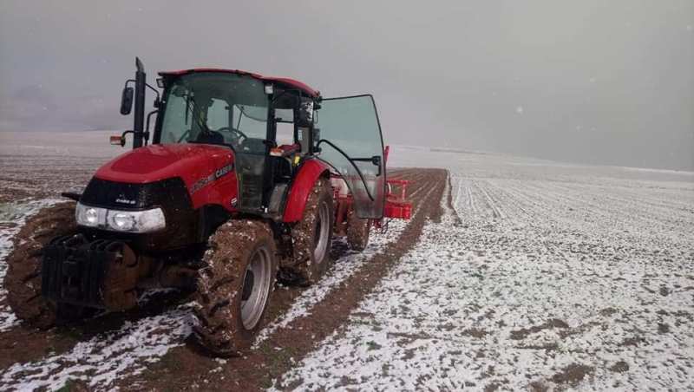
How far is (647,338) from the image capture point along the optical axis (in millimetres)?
4023

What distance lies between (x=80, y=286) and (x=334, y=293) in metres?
2.64

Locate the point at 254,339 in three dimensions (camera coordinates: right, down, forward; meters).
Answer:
(-0.78, 1.21, 3.34)

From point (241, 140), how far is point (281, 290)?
176 centimetres

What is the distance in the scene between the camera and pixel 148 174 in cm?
285

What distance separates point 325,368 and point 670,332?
376cm

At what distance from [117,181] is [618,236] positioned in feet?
35.9

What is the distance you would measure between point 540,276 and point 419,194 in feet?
35.5

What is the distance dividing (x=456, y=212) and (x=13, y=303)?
35.8 ft

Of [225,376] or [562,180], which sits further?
[562,180]

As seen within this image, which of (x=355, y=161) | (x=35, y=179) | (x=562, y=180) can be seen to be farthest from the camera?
(x=562, y=180)

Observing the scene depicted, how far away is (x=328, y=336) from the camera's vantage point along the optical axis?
141 inches

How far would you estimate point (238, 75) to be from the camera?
12.7 ft

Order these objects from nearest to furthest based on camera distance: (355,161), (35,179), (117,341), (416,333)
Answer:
(117,341) < (416,333) < (355,161) < (35,179)

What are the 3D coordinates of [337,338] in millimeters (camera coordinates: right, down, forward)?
(-90, 1281, 3553)

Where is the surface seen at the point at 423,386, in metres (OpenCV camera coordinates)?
(0.57, 1.41, 2.94)

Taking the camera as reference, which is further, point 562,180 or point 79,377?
point 562,180

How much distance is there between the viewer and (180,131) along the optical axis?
12.9 feet

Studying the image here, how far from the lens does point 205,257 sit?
9.22 ft

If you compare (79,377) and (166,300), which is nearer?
(79,377)

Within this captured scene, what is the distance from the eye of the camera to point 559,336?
3.96m

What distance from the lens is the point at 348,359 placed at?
3225mm

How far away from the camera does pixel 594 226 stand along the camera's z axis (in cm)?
1110
